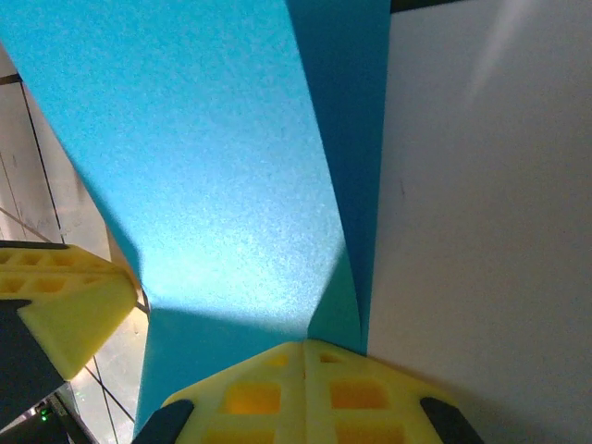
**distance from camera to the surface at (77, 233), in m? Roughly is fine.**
0.20 m

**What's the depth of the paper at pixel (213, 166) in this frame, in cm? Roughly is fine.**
8 cm

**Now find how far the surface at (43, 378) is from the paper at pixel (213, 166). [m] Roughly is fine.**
0.12 m

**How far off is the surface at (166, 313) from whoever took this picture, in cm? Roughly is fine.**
13 cm

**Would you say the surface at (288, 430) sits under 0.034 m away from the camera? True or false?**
false

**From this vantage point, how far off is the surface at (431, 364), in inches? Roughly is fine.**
3 in

